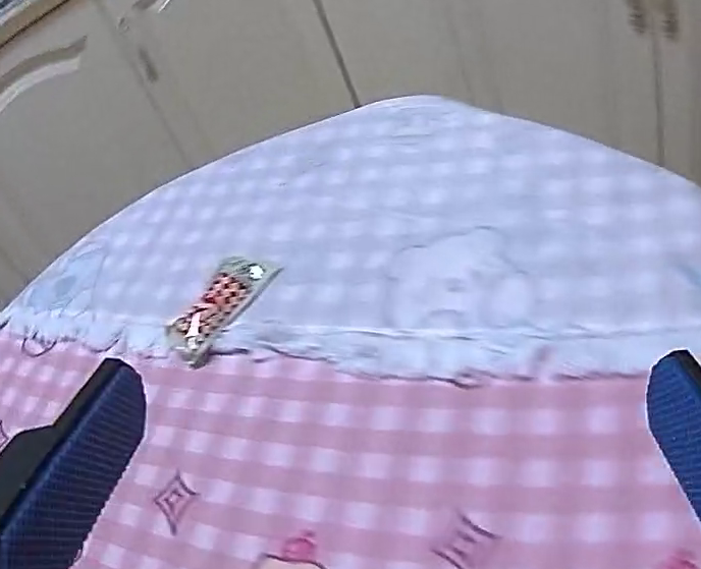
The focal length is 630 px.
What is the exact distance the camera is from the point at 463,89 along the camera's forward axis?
1.134 metres

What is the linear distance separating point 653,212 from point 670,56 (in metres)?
0.557

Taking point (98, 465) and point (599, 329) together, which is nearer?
point (98, 465)

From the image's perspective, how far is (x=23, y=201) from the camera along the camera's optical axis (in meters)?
1.090

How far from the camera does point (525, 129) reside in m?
0.384

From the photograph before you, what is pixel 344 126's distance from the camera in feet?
1.488

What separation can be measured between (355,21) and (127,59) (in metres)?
0.477

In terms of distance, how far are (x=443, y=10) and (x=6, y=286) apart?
99.5 centimetres

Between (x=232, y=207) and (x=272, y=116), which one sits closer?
(x=232, y=207)

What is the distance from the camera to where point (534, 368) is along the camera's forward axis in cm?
27.3

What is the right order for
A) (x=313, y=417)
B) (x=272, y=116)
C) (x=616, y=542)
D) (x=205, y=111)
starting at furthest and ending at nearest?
(x=272, y=116)
(x=205, y=111)
(x=313, y=417)
(x=616, y=542)

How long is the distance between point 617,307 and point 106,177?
111.2cm

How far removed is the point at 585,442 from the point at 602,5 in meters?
0.711

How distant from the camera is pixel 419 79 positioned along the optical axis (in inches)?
47.77

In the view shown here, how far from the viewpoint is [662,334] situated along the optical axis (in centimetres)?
25.7

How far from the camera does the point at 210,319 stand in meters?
0.366

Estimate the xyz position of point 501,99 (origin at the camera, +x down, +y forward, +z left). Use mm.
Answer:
(-327, 1064, -269)

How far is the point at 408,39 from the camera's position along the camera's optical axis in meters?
1.143

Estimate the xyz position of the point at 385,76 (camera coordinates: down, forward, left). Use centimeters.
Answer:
(-44.5, 130.2, -7.3)

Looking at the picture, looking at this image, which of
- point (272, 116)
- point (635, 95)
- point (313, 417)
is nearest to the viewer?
point (313, 417)

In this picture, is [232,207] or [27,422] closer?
[27,422]

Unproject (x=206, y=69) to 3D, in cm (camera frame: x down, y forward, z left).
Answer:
(-42.9, 120.9, 30.0)

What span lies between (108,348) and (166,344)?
0.049 m
